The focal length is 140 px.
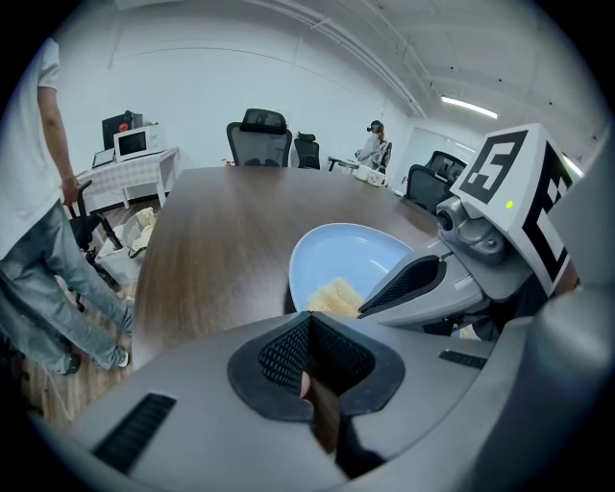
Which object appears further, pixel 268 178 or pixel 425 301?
pixel 268 178

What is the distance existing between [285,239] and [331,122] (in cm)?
371.5

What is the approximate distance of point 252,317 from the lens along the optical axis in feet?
0.435

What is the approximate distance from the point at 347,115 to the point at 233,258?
4.157 m

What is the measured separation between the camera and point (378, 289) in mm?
136

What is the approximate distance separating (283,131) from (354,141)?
3.042 m

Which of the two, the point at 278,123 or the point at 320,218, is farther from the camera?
the point at 278,123

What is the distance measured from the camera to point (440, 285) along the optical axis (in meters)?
0.077

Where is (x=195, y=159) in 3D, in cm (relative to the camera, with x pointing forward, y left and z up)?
(182.4, 186.9, 136.8)

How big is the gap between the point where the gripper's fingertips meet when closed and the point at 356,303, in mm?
54

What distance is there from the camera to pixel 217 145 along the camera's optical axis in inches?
75.87

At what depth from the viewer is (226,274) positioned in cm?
16.4

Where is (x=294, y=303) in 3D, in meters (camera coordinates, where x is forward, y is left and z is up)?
(0.133, 0.015, -0.058)

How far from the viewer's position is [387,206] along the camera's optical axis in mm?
591

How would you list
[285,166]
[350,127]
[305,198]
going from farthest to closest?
[350,127]
[285,166]
[305,198]

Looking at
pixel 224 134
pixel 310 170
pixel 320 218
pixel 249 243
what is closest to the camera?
pixel 249 243

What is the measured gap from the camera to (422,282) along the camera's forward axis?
0.117m

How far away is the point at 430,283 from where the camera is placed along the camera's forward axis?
3.39 inches

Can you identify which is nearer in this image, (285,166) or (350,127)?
(285,166)

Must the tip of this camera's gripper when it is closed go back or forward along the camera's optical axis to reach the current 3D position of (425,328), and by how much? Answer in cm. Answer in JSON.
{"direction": "back", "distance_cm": 3.5}

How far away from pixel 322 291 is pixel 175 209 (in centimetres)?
33.6

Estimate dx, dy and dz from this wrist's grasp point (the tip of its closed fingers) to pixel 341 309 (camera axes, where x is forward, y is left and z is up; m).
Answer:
(0.022, -0.023, -0.012)

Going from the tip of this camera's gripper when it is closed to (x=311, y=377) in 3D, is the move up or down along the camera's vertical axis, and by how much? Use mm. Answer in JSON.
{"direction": "down", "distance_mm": 76}

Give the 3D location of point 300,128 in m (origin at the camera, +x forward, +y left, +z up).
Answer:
(2.511, 0.194, 2.324)

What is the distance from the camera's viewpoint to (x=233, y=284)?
156 mm

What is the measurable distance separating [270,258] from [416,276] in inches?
7.06

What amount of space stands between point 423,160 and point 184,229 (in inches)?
242.07
